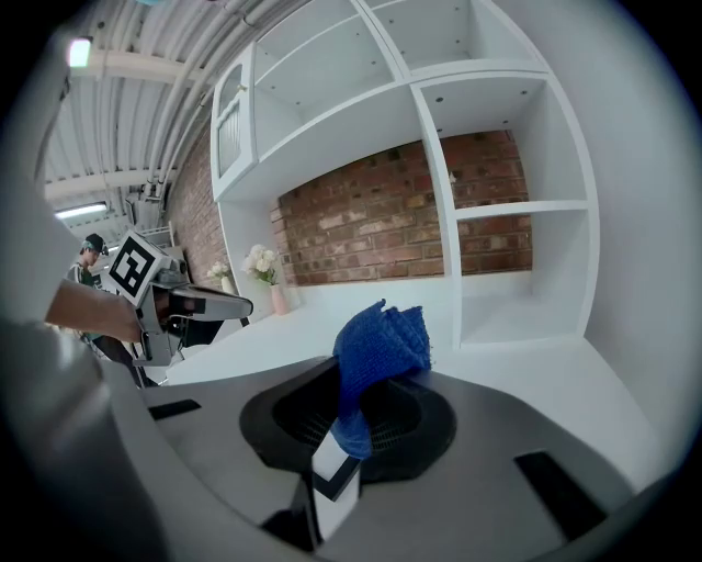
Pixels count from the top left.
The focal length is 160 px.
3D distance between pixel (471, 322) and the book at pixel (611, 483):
not in the image
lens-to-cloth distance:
7.6 centimetres
